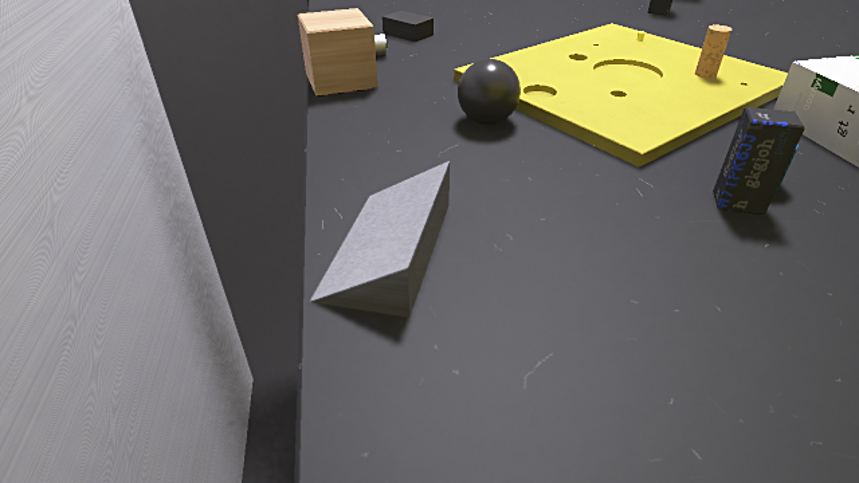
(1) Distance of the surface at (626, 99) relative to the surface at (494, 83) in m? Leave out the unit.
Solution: 0.106
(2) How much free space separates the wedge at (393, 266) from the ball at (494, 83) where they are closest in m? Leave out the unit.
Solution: 0.088
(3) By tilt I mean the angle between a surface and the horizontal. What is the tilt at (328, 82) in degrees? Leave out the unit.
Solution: 90
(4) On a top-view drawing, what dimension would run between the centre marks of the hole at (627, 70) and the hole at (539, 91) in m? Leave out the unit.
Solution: 0.086
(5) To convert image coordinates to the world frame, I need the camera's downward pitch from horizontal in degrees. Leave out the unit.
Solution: 38
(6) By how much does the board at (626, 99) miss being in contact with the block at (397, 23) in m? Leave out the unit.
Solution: 0.097
